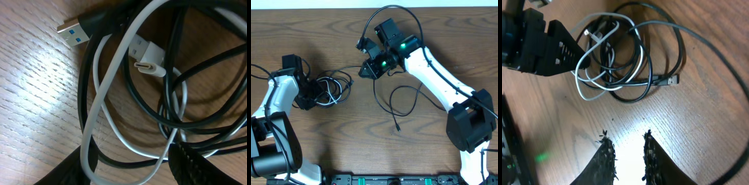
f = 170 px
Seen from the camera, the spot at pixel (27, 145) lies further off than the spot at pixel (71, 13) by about 3 centimeters.
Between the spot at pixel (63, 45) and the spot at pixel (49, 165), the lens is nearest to the spot at pixel (63, 45).
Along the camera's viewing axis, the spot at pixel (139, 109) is 12 centimeters out.
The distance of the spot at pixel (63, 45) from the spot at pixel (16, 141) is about 8 centimeters.
